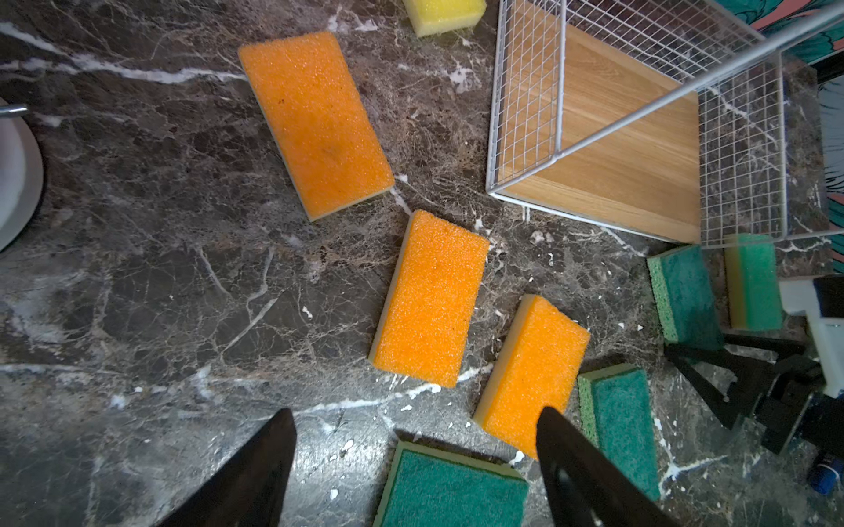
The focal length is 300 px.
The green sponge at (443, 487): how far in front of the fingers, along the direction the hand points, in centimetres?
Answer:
6.0
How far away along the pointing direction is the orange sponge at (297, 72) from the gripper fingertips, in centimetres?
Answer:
17.9
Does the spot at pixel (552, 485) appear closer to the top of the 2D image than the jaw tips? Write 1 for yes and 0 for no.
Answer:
0
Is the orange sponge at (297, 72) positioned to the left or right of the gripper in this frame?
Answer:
left
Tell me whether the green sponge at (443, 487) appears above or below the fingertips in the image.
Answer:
below
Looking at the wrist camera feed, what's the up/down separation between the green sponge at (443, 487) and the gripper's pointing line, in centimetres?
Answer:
15.4 down
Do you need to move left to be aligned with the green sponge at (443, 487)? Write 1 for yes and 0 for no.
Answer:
0
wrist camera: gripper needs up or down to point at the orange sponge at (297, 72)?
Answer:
up
